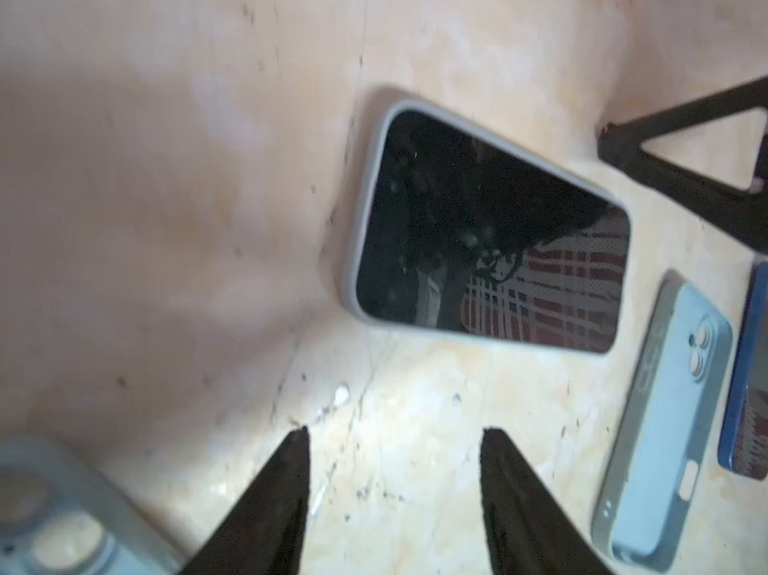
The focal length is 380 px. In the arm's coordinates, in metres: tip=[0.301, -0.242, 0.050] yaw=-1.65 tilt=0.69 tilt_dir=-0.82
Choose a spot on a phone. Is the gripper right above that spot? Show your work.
Phone: at (491, 245)
Going straight down, the gripper lands at: (332, 397)
Gap right in the image ≈ 0.064 m
Gap up in the image ≈ 0.048 m
Image right, in the arm's axes = (cos(yaw), sin(yaw)) = (cos(-1.65), sin(-1.65)) = (-0.079, -0.997)
Image up, in the arm's axes = (-sin(yaw), cos(yaw)) = (0.997, -0.079)
Move = gap right × image right + gap up × image up = 0.064 × (-0.079, -0.997) + 0.048 × (0.997, -0.079) = (0.043, -0.068) m
Goal = tip + move = (0.301, -0.242) + (0.043, -0.068) = (0.344, -0.310) m
Distance to move = √(0.043² + (-0.068)²) = 0.080 m
Lined up (within 0.02 m)? 0.080 ≥ 0.02, so no
